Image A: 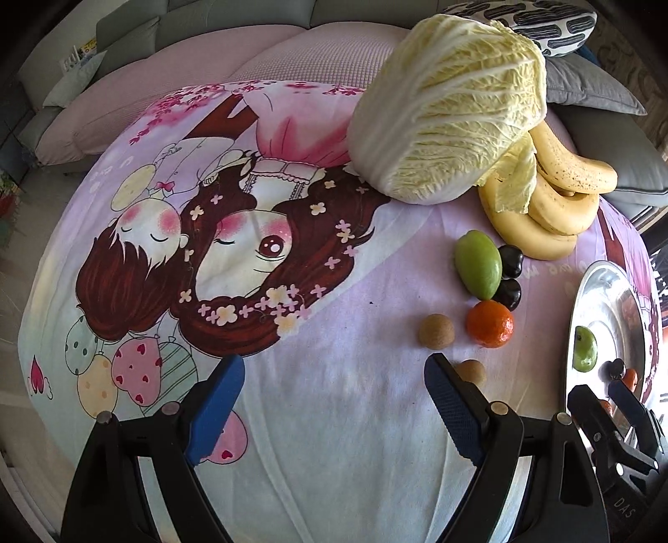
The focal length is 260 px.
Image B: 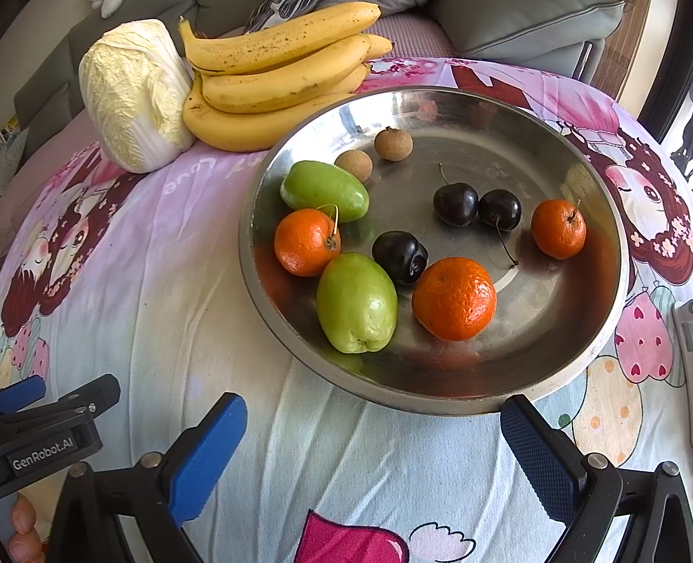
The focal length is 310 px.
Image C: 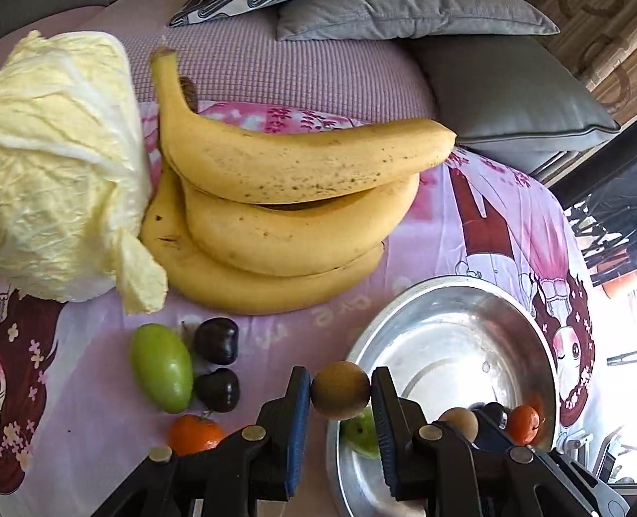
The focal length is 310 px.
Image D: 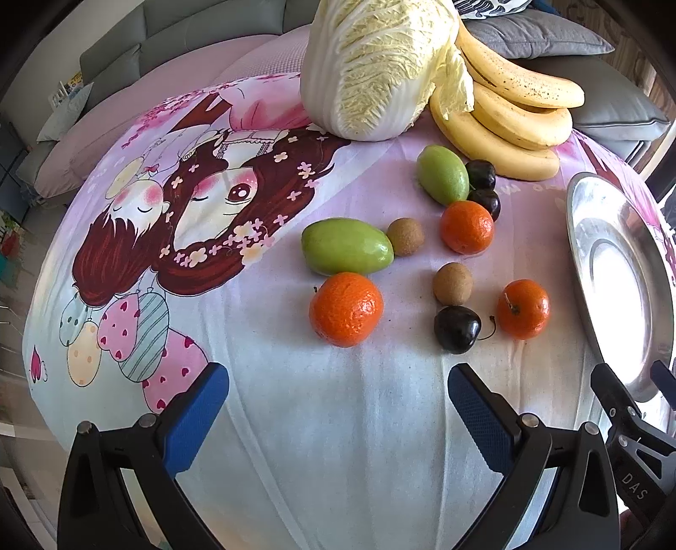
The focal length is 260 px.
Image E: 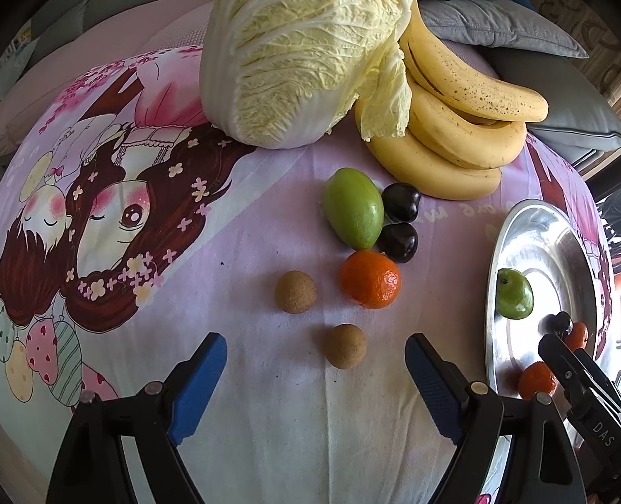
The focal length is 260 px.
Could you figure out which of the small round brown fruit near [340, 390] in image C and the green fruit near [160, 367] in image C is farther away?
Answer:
the green fruit
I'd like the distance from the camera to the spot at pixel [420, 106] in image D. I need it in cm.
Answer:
~16.4 cm
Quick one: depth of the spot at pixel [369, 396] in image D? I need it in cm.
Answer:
~13.8 cm
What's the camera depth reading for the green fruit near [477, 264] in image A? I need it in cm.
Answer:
~16.7 cm
